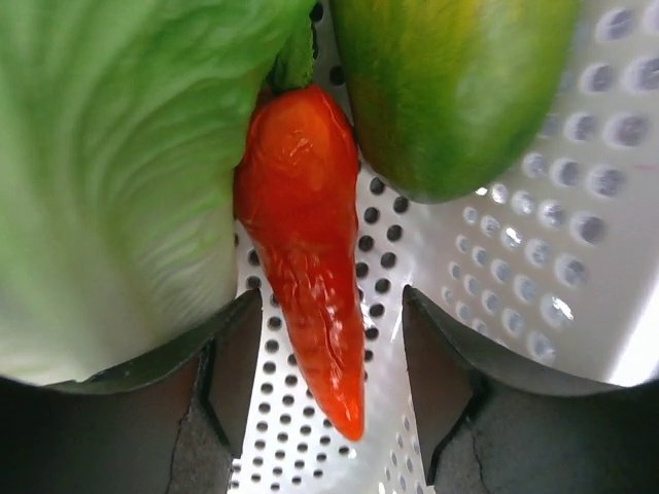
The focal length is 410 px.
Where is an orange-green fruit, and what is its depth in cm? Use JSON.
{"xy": [451, 79], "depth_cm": 8.9}
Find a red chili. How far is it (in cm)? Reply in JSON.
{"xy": [296, 174], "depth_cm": 10.8}
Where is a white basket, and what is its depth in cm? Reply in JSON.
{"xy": [543, 259], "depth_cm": 11.0}
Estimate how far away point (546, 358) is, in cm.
10.7
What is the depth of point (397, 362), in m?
0.182
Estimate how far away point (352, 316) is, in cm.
13.7
